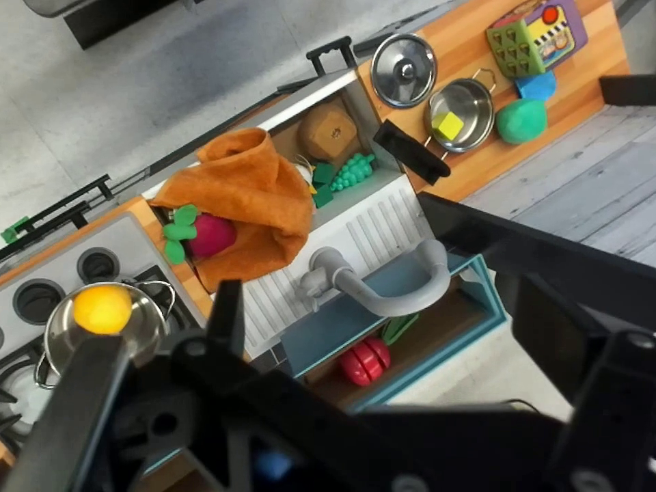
Prompt: Do you see a small pan anywhere? Answer in JSON.
Response: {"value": true}

Prompt: Give me the difference in range between the surface at <14, 218> and the whitish sink at <385, 164>, the first being farther. (in metres) Answer in JSON.
Response: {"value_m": 0.302}

Prompt: Is a magenta toy visible? Answer in JSON.
Response: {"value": true}

Prompt: Along the viewing direction, how far away is the surface at <505, 278> (metres)? Answer in JSON.
Response: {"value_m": 0.618}

Prompt: Need depth of the shiny steel pot at <143, 327> from the camera. (in metres) Answer in JSON.
Response: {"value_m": 0.556}

